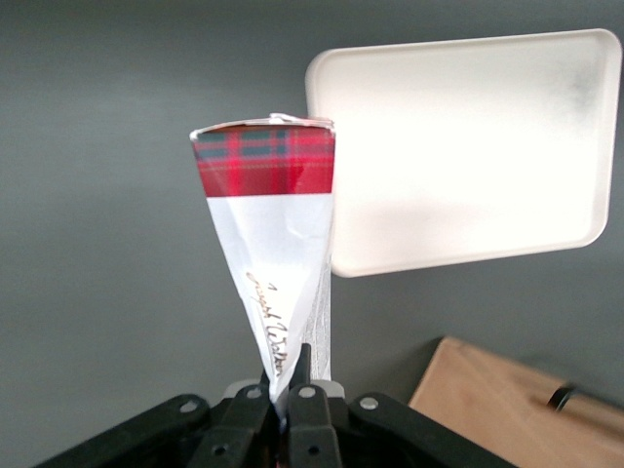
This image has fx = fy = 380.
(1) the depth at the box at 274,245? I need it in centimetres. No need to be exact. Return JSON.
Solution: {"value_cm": 13}
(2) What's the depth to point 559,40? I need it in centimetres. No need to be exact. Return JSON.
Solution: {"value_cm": 45}
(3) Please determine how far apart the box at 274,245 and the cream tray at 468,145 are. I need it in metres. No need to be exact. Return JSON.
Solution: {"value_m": 0.41}
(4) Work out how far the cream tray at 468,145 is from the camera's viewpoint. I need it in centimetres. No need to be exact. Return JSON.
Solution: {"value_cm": 47}
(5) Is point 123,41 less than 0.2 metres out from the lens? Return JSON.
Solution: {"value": false}
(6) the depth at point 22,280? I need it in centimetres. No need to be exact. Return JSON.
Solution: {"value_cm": 45}
